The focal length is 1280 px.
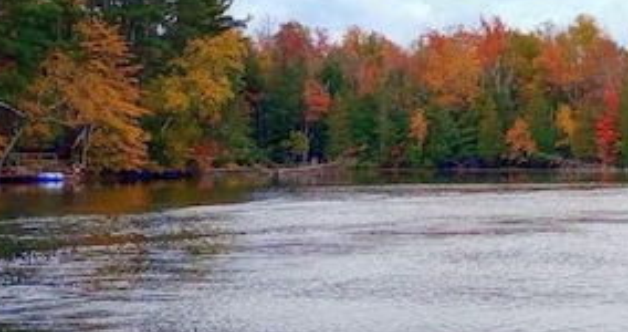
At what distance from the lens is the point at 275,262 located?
98.8ft

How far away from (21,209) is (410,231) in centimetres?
1690

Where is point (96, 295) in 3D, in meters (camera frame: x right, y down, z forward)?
(-4.01, 2.39, 24.38)

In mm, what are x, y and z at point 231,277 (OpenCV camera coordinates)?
(-1715, 2328, 27221)

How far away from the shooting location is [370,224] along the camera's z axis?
137ft

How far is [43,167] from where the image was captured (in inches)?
3009

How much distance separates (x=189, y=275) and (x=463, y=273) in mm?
5819

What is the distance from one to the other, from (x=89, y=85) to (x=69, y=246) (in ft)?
142

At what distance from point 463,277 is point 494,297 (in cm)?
315

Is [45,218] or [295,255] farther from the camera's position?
[45,218]

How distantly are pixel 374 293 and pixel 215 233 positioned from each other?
1449 centimetres

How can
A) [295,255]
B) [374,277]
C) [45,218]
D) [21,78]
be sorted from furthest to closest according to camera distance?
[21,78]
[45,218]
[295,255]
[374,277]

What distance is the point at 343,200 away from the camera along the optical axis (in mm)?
57531

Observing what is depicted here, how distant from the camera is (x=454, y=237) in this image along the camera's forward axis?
1433 inches

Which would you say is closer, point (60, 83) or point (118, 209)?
point (118, 209)

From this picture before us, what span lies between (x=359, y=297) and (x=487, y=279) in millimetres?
3640

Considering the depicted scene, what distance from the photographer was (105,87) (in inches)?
3006

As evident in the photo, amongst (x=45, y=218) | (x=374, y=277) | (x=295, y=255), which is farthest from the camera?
(x=45, y=218)

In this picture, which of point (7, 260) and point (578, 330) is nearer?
point (578, 330)

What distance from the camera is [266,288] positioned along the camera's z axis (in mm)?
25363

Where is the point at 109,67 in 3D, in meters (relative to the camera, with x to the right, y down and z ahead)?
(-12.15, -5.90, 77.81)

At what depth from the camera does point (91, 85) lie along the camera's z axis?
75.8 metres

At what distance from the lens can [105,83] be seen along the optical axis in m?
76.9
